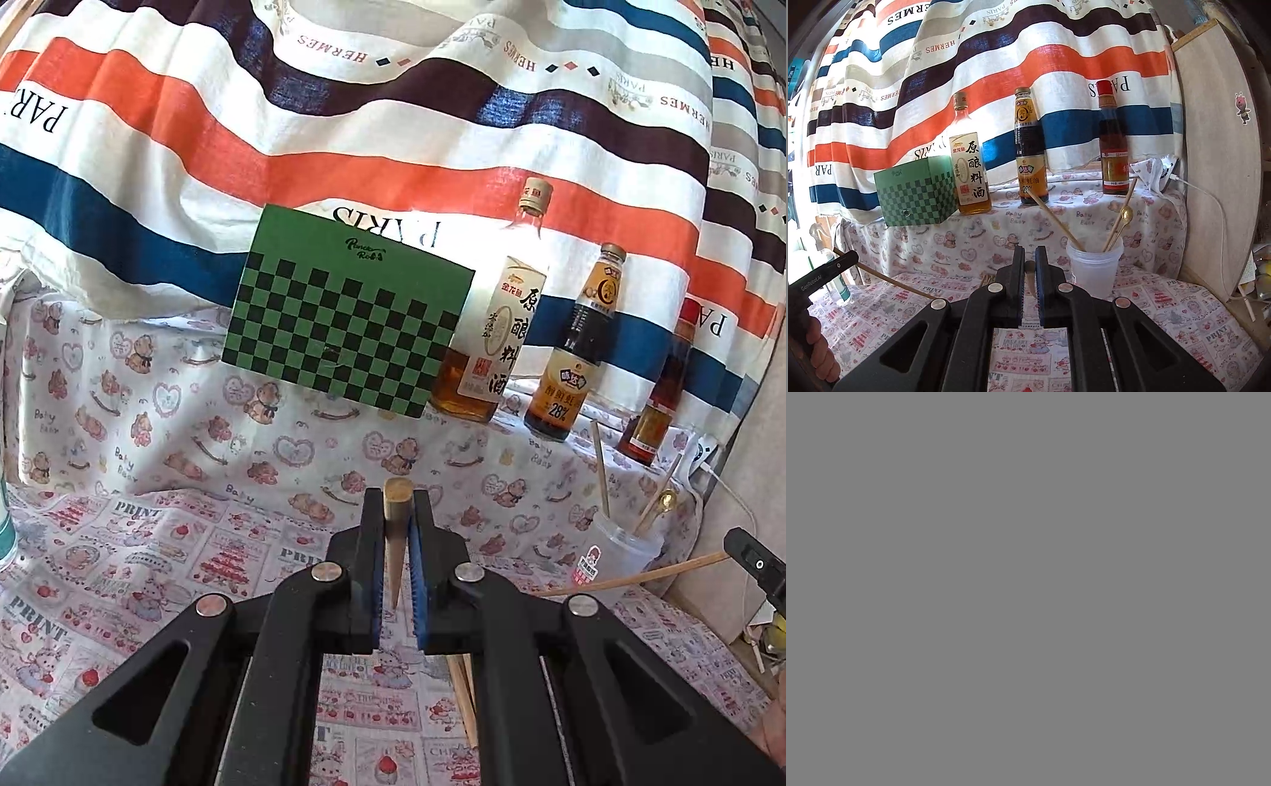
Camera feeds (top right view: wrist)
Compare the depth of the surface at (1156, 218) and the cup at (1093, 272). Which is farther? the surface at (1156, 218)
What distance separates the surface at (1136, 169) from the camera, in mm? 403 mm
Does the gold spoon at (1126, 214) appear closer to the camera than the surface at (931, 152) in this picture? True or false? true
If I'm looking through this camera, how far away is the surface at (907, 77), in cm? 28.5 cm
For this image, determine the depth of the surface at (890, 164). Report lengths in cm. 38.2 cm
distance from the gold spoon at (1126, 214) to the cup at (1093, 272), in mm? 108 mm
